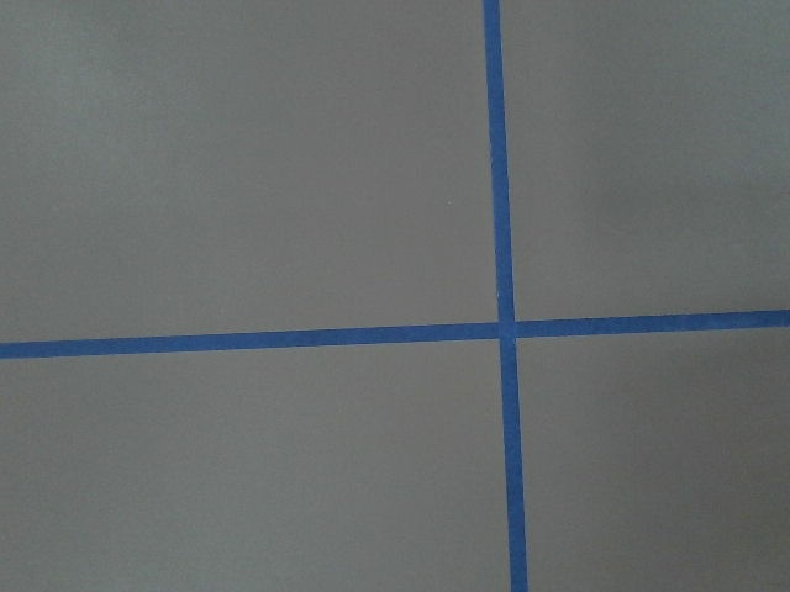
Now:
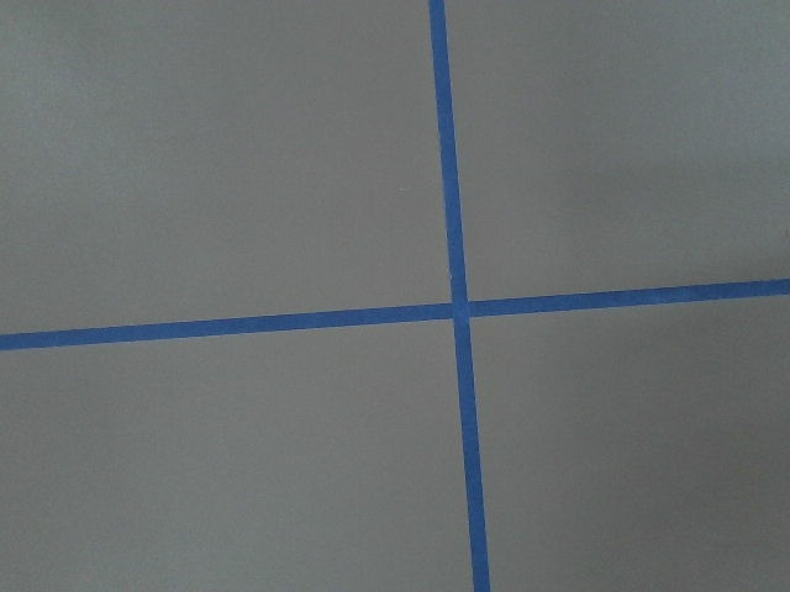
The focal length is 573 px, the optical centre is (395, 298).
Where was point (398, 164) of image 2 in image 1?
[446, 176]
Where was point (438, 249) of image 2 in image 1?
[486, 266]
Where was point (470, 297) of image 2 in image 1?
[518, 317]
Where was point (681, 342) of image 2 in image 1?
[740, 370]
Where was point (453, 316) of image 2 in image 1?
[499, 336]
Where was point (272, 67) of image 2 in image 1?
[317, 71]
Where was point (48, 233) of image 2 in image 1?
[86, 239]
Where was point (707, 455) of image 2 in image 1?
[763, 490]
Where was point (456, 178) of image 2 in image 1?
[506, 192]
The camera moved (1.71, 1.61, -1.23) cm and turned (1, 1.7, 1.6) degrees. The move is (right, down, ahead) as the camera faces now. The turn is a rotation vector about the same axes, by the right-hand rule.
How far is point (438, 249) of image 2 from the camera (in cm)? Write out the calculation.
Match in image 1: (486, 266)
Lens distortion: small
Without the rotation = (486, 266) rotated by (-1, -1.7, -1.6) degrees = (468, 274)
Shift in x = 468 - 438 = 30 px
Pixels from centre = 468 - 395 = 73 px
Depth = (focal length × move right - pixels from centre × move ahead) / shift = (573 × 1.71 - 73 × (-1.23)) / 30 = (979.83 - (-89.79)) / 30 = 1069.62 / 30 = 35.7 cm
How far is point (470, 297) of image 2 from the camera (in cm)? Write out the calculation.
Match in image 1: (518, 317)
Lens distortion: small
Without the rotation = (518, 317) rotated by (-1, -1.7, -1.6) degrees = (501, 324)
Shift in x = 501 - 470 = 31 px
Pixels from centre = 501 - 395 = 106 px
Depth = (focal length × move right - pixels from centre × move ahead) / shift = (573 × 1.71 - 106 × (-1.23)) / 31 = (979.83 - (-130.38)) / 31 = 1110.21 / 31 = 35.8 cm
